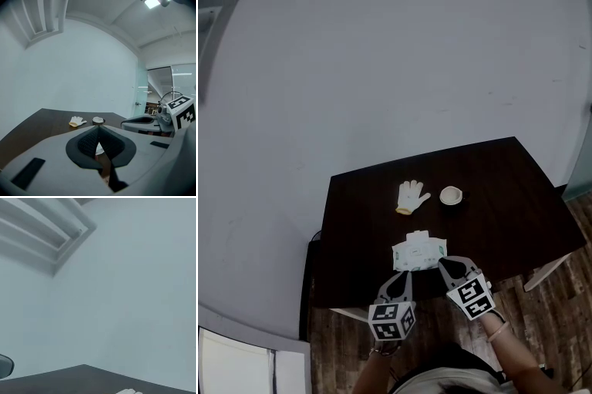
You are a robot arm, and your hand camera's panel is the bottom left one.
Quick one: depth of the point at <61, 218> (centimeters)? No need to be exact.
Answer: 124cm
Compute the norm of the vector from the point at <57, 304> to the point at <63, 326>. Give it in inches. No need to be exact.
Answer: 10in
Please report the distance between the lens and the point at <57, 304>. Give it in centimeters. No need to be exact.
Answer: 131cm
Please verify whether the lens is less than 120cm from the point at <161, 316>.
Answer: yes
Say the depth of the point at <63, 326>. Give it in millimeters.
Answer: 1187mm
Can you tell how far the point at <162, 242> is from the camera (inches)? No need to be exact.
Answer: 37in
